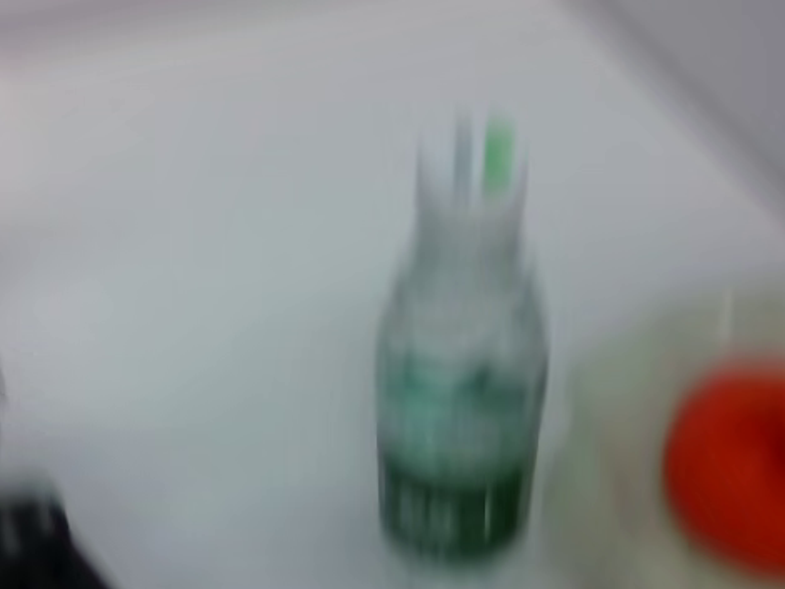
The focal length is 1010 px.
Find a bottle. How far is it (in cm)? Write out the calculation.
Pixel: (460, 412)
Edge pixels: (377, 345), (545, 345)
Apparent span = 545 - 377 = 168 px
Physical span ≈ 5.6 cm
Depth = focal length · physical span / apparent span = 1010 · 5.6 / 168 = 33.7 cm
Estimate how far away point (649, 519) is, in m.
0.395
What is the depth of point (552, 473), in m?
0.422
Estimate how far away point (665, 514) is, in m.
0.396
